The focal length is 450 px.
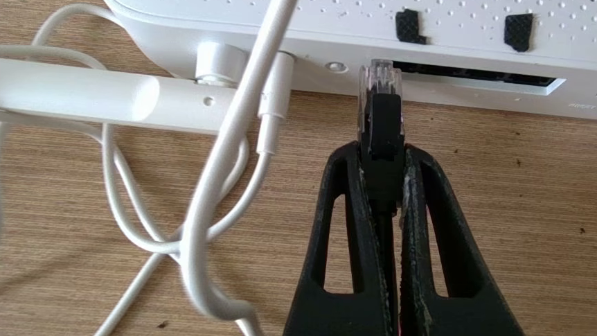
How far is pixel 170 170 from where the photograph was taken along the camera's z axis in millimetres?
145

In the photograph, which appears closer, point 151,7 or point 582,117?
point 151,7

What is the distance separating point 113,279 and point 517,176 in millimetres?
128

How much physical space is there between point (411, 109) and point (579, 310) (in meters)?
0.08

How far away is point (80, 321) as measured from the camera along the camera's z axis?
13.5 cm

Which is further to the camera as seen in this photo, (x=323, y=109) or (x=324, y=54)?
(x=323, y=109)

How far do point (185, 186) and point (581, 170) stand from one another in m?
0.13

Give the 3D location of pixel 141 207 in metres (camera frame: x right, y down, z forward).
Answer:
(-0.046, 0.012, 0.137)

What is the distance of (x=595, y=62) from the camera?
0.12 metres

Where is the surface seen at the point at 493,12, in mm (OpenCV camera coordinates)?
(53, -43, 119)

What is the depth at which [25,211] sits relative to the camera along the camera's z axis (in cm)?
14.2

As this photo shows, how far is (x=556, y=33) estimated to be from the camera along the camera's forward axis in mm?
117

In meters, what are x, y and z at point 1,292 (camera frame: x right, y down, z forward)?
(-0.086, 0.036, 0.138)

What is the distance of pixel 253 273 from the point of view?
136mm

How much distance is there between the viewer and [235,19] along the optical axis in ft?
0.40

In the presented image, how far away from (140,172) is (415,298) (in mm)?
98

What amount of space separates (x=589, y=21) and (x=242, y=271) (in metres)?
0.12

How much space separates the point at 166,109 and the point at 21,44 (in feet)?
0.23

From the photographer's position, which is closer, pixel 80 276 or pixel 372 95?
pixel 372 95

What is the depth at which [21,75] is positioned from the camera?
0.13 meters

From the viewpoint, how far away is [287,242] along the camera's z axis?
137 millimetres
